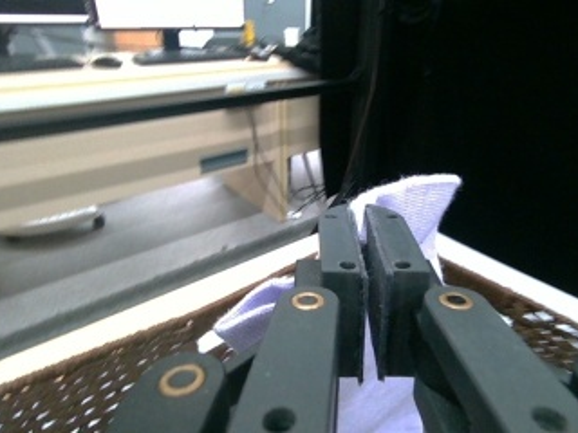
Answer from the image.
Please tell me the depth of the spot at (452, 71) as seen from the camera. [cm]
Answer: 133.6 cm
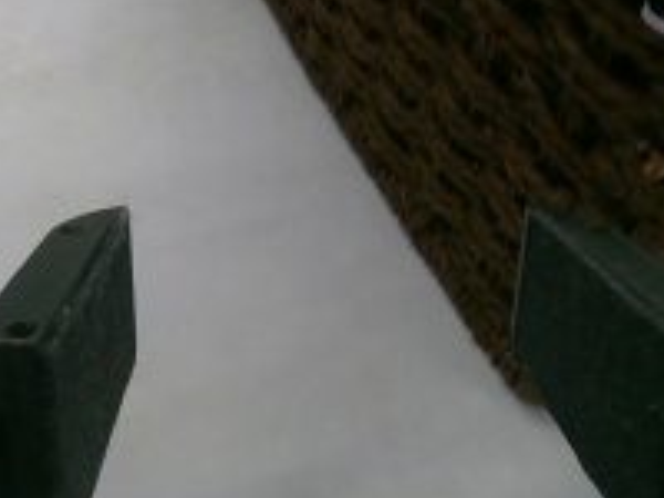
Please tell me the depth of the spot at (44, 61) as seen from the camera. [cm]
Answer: 22.7 cm
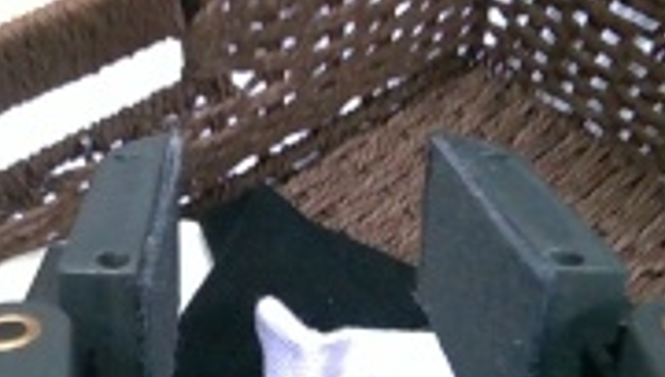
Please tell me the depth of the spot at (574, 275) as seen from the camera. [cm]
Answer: 7.6 cm
